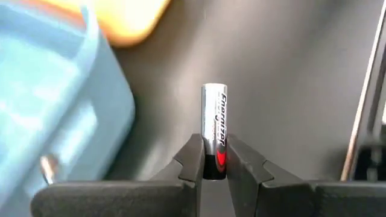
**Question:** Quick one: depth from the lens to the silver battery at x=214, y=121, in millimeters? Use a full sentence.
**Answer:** The silver battery at x=214, y=121 appears at a camera distance of 99 mm.

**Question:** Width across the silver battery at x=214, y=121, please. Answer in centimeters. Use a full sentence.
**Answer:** For the silver battery at x=214, y=121, the width is 1.3 cm.

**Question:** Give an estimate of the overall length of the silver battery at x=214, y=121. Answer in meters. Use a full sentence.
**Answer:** The length of the silver battery at x=214, y=121 is about 0.049 m.

